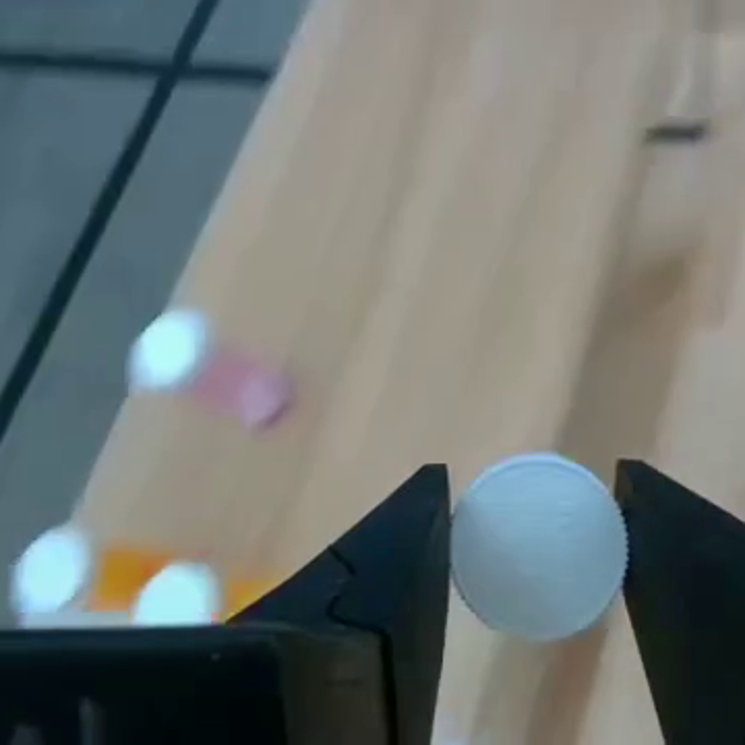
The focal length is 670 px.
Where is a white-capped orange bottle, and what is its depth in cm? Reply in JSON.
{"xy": [537, 543], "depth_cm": 9.4}
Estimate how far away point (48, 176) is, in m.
1.869
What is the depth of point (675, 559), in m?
0.079
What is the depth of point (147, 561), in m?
0.244
